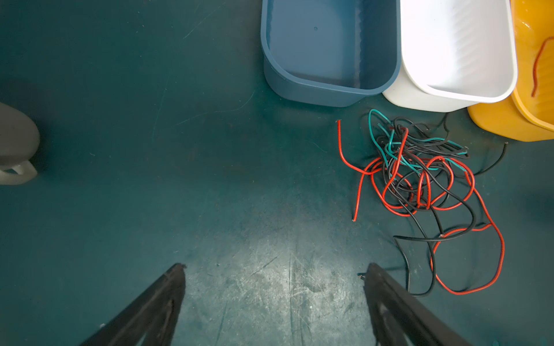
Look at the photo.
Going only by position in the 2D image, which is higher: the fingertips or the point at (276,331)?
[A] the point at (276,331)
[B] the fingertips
B
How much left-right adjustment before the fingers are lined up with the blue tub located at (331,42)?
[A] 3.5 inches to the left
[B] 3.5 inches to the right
B
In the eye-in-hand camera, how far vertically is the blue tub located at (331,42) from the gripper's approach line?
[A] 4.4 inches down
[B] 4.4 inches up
B
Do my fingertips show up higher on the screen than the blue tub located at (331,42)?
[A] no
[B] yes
A
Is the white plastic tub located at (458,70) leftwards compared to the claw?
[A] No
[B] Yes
A
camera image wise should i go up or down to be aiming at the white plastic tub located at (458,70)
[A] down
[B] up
B
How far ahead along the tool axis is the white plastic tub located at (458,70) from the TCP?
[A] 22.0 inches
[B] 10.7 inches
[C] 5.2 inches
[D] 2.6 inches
B
